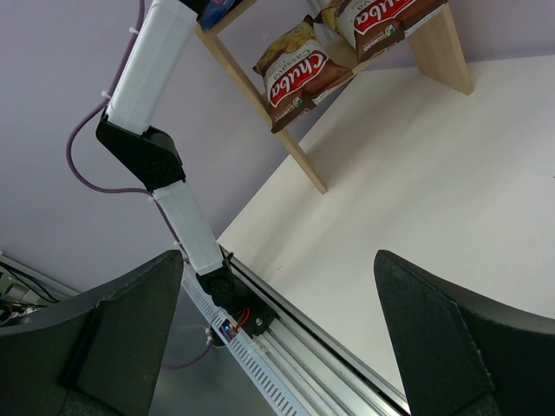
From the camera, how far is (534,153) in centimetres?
56.2

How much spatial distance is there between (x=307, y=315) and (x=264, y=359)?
4.38 inches

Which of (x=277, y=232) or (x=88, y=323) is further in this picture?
(x=277, y=232)

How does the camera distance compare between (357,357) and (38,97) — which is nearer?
(357,357)

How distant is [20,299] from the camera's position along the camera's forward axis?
75.1 cm

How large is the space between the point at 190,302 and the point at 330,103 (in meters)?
0.725

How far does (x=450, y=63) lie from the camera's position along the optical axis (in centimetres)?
71.7

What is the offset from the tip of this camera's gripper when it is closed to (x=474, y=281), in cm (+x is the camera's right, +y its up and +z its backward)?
(28.7, -8.3, -34.6)

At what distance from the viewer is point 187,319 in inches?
32.51

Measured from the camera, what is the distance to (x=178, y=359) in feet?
2.487

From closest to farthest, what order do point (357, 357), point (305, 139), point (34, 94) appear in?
point (357, 357) < point (34, 94) < point (305, 139)

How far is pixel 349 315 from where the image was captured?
58.1cm

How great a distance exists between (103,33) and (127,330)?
836 mm

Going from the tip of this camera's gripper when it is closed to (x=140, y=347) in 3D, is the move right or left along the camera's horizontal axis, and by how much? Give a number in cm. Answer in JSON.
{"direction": "left", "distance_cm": 4.2}

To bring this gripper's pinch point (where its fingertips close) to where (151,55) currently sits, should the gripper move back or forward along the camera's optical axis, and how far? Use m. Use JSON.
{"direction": "forward", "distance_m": 0.280}

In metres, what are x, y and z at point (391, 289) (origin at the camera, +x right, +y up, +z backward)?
(0.041, -0.029, -0.127)

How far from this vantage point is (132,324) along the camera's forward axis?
0.099m

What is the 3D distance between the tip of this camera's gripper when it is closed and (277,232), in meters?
0.685

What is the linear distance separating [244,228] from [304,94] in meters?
0.424

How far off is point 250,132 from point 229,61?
0.375 metres

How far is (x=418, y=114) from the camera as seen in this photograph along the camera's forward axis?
0.794 m

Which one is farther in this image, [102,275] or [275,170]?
[275,170]

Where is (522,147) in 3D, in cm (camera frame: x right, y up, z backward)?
(41.8, 11.1, -58.1)

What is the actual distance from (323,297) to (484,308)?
57.3 cm

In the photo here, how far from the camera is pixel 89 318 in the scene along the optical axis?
3.08 inches

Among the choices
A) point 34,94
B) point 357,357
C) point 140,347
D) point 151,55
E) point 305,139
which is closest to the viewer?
point 140,347

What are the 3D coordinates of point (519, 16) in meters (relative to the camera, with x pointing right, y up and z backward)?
(0.476, 0.388, -0.669)
